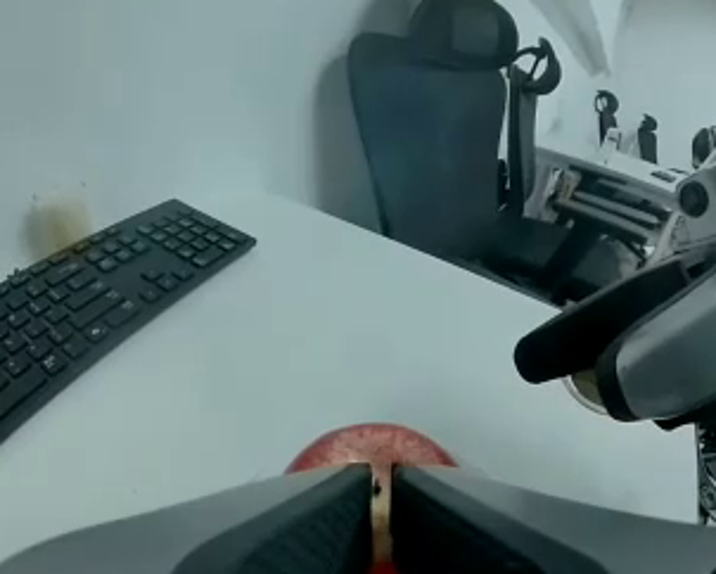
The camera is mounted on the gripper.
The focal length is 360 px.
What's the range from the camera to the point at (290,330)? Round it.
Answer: about 29 centimeters
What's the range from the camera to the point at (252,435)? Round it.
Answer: about 21 centimeters
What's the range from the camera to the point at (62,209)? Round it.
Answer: about 32 centimeters
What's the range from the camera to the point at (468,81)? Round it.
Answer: about 72 centimeters
